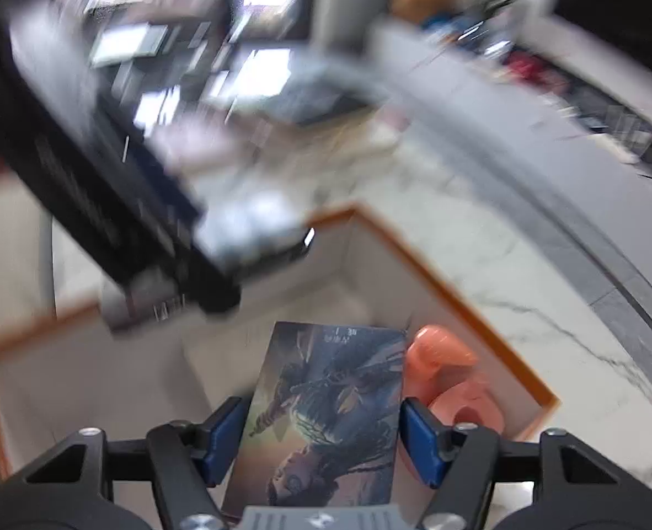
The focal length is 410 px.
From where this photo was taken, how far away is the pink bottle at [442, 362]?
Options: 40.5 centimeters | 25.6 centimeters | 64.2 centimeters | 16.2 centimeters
25.6 centimeters
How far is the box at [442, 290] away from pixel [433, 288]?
0.7 centimeters.
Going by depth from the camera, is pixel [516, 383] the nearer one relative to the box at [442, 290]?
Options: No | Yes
Yes
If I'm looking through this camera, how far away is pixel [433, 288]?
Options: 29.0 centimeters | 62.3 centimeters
29.0 centimeters
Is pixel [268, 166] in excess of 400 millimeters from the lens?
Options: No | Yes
Yes
